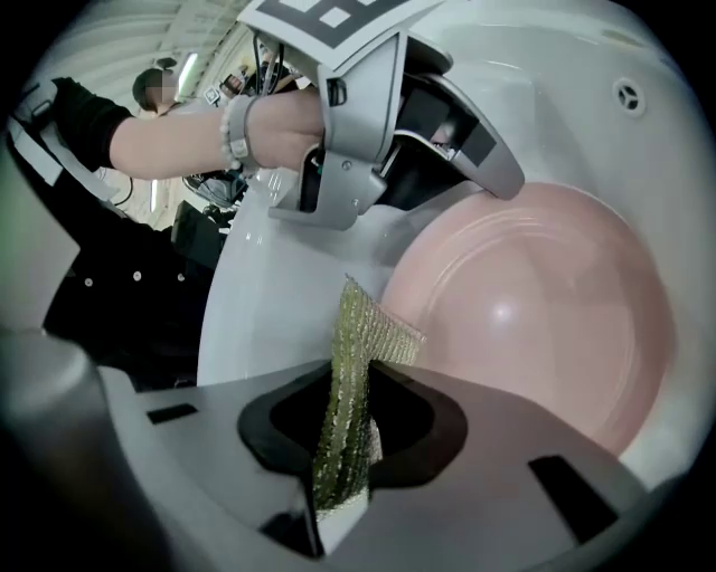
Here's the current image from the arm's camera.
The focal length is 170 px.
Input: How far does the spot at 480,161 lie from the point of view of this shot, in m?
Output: 0.067
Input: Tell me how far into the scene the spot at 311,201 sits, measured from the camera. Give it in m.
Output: 0.101
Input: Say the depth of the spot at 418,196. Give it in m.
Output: 0.127
